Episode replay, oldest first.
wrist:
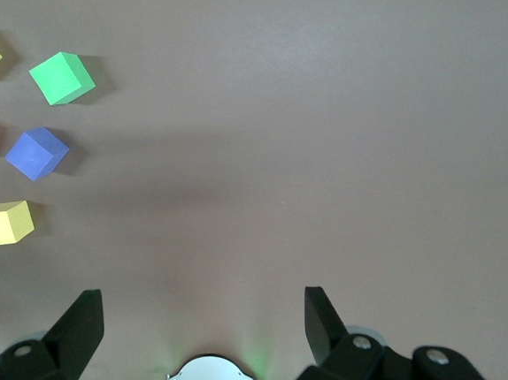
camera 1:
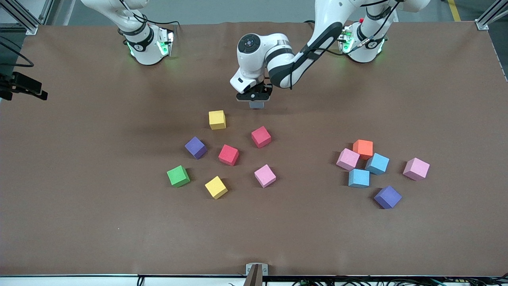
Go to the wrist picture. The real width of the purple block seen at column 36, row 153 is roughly 7.3cm.
